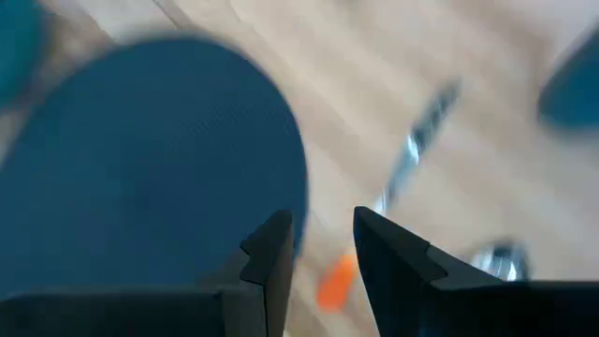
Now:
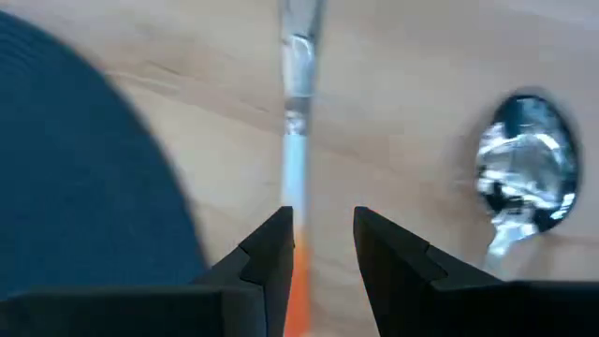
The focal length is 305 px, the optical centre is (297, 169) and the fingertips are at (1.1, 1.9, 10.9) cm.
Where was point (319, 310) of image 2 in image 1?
[349, 302]
